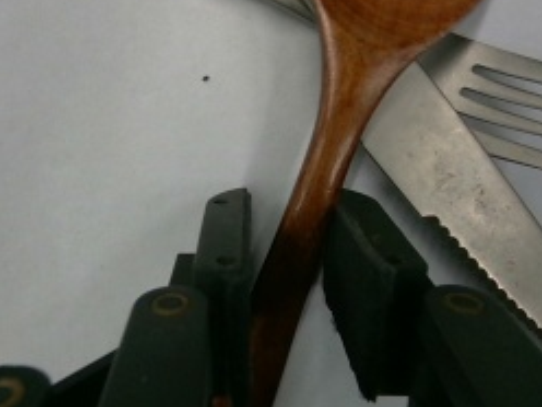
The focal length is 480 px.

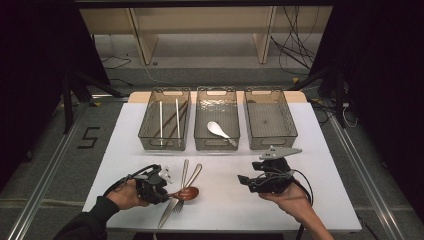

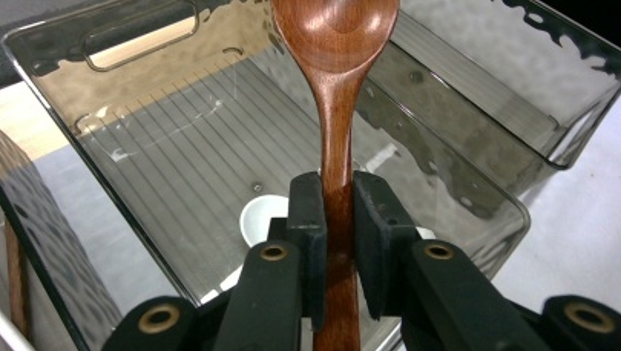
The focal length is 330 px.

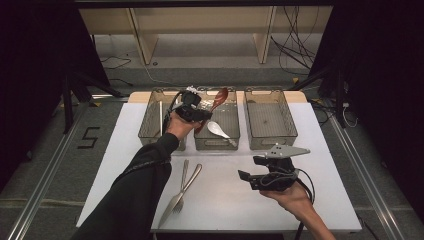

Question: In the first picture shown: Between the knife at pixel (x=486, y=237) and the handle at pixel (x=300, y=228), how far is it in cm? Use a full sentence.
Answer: Between the handle at pixel (x=300, y=228) and the knife at pixel (x=486, y=237), the distance is 4.4 centimetres.

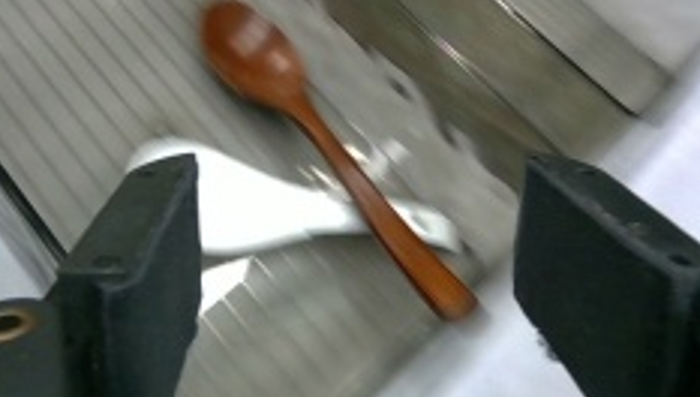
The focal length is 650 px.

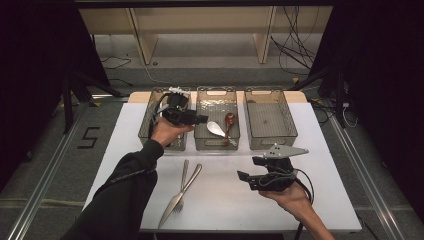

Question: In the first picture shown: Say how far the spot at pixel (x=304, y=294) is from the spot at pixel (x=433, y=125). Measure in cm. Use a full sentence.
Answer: Measured point to point, the spot at pixel (x=304, y=294) and the spot at pixel (x=433, y=125) are 4.6 centimetres apart.

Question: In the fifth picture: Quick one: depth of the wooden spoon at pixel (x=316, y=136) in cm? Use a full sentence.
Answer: The wooden spoon at pixel (x=316, y=136) lies at roughly 26.7 centimetres from the camera.

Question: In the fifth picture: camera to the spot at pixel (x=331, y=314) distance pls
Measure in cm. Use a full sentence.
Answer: Measured from the camera, the spot at pixel (x=331, y=314) is 25.7 centimetres away.

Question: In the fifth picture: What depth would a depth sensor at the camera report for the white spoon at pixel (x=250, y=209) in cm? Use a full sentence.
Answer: The estimated depth of the white spoon at pixel (x=250, y=209) from the camera is 25.0 centimetres.

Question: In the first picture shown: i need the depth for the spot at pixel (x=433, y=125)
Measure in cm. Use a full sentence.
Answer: Seen from the camera, the spot at pixel (x=433, y=125) lies at a depth of 10.4 centimetres.

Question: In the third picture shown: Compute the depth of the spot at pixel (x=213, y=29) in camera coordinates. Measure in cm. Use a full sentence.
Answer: Relative to the camera, the spot at pixel (x=213, y=29) sits at a depth of 26.7 centimetres.

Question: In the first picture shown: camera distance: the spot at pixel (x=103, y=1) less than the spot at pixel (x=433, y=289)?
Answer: No

